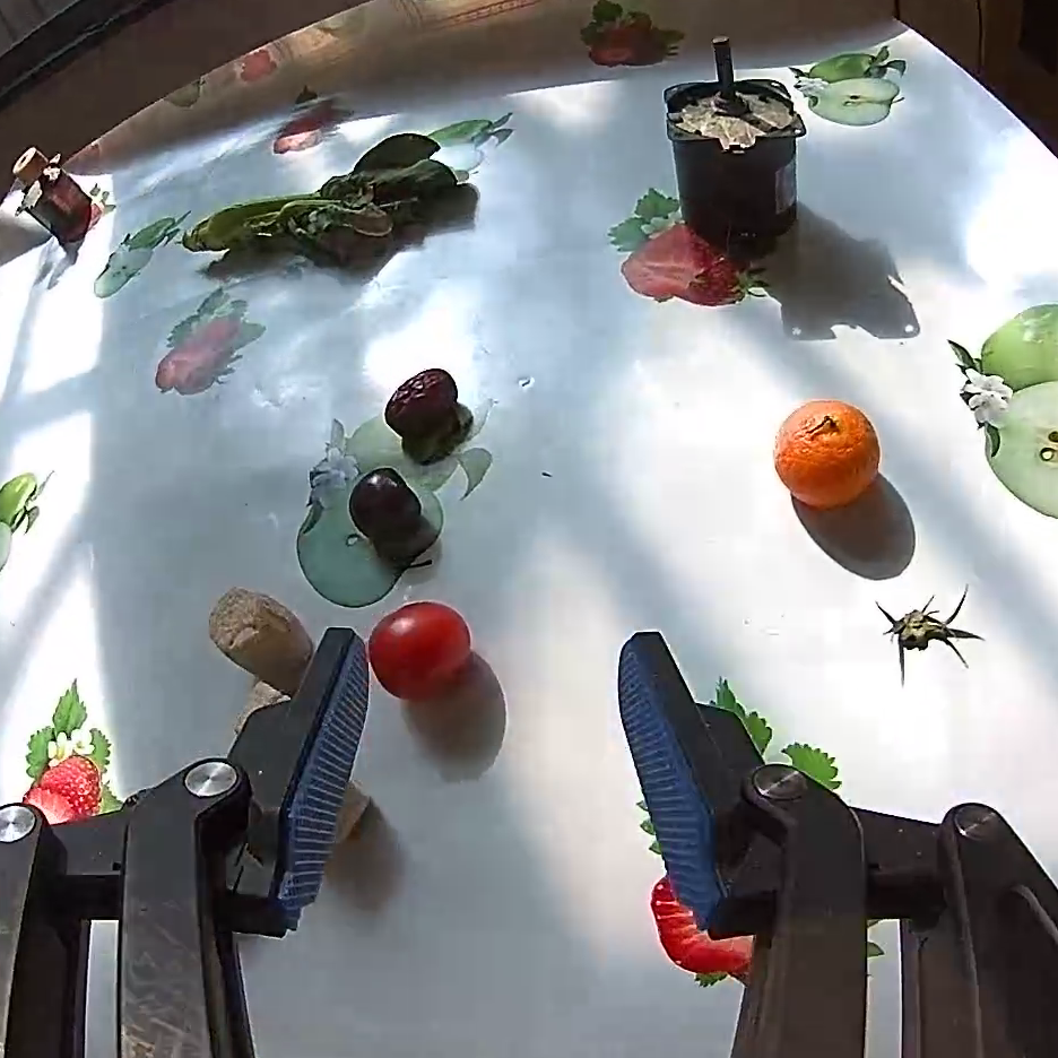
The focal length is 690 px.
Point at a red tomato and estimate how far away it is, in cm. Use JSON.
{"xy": [421, 650], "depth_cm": 20.2}
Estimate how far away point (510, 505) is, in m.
0.250
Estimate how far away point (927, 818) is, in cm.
14.7
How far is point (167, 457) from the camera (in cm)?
32.3
